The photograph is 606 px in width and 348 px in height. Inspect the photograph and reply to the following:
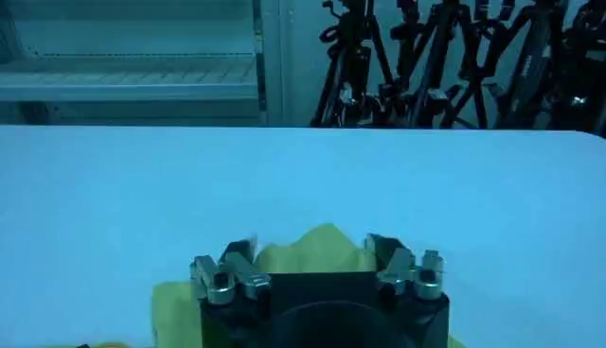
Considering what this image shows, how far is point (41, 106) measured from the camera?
3.418 feet
